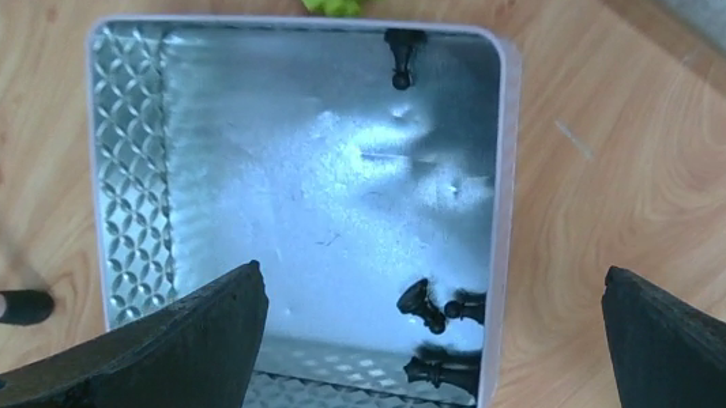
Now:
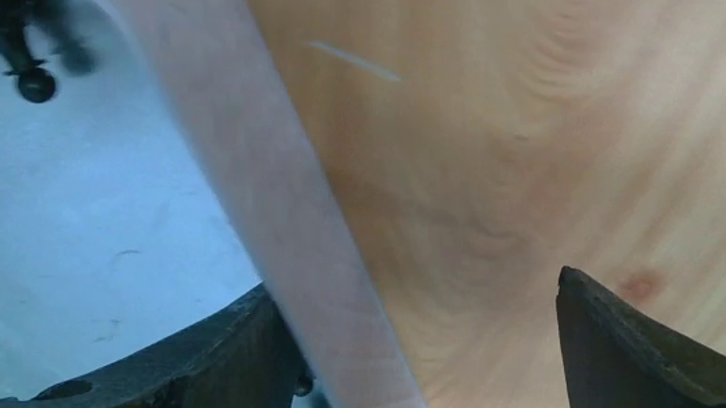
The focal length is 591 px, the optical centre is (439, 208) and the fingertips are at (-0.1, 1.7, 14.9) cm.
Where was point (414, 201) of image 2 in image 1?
[566, 233]
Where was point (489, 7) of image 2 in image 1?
[659, 139]
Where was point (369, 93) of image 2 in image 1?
[572, 160]
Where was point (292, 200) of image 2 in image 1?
[500, 199]
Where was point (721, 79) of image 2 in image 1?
out of view
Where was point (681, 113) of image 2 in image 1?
out of view
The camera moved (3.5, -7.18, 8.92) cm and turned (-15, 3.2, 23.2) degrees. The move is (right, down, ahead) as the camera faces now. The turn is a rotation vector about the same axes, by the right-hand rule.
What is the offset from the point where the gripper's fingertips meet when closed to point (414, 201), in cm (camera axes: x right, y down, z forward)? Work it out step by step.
In image 1: (566, 233)
Lens distortion: small
Corrected for the turn = (566, 233) rotated by (15, -3.2, -23.2) degrees = (504, 34)
Disparity in y = 34 − 201 = -167 px
Pixels from centre = 34 − 208 = -174 px
Depth = (focal length × move down − pixels from centre × move ahead) / disparity = (591 × (-7.18) − (-174) × 8.92) / (-167) = (-4243.38 − (-1552.08)) / (-167) = -2691.3 / (-167) = 16.1 cm
Right of the camera = (x − centre x) × depth / focal length = (414 − 439) × 16.1 / 591 = -0.7 cm
Down from the camera = (y − centre y) × depth / focal length = (201 − 208) × 16.1 / 591 = -0.2 cm
Offset = (right, down, depth) − fingertips = (-0.7, -0.2, 16.1) − (-0.1, 1.7, 14.9) = (-0.6, -1.9, 1.2) cm
Between the fingers? no
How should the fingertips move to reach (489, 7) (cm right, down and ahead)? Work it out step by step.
In image 1: (659, 139)
Lens distortion: small
Corrected for the turn = (659, 139) rotated by (15, -3.2, -23.2) degrees = (560, -103)
Disparity in y = -103 − 7 = -110 px
Pixels from centre = -103 − 208 = -311 px
Depth = (focal length × move down − pixels from centre × move ahead) / disparity = (591 × (-7.18) − (-311) × 8.92) / (-110) = (-4243.38 − (-2774.12)) / (-110) = -1469.26 / (-110) = 13.4 cm
Right of the camera = (x − centre x) × depth / focal length = (489 − 439) × 13.4 / 591 = 1.1 cm
Down from the camera = (y − centre y) × depth / focal length = (7 − 208) × 13.4 / 591 = -4.6 cm
Offset = (right, down, depth) − fingertips = (1.1, -4.6, 13.4) − (-0.1, 1.7, 14.9) = (1.2, -6.3, -1.5) cm
Between the fingers? no
